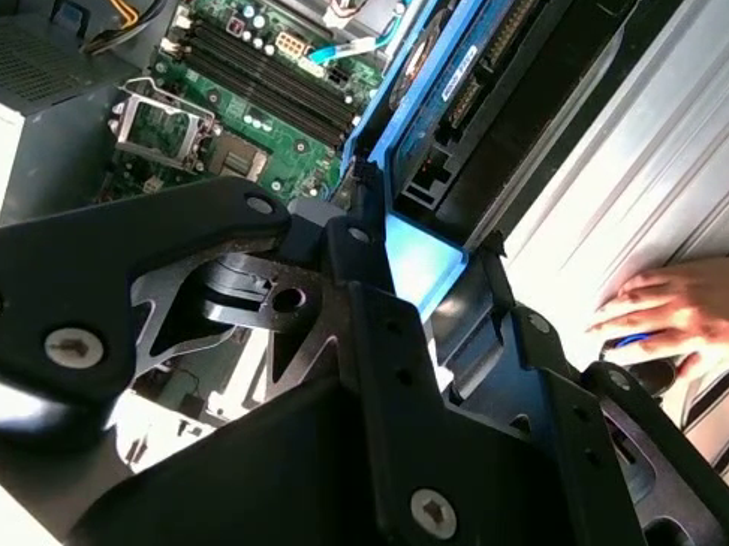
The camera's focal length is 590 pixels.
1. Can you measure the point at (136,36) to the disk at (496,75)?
15.5 in
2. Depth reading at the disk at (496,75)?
5.3 in
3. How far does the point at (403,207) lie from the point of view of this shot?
5.9 in
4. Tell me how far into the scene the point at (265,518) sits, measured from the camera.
2.5 in
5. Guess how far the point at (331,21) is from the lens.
16.4 in
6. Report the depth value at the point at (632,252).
19.6 in
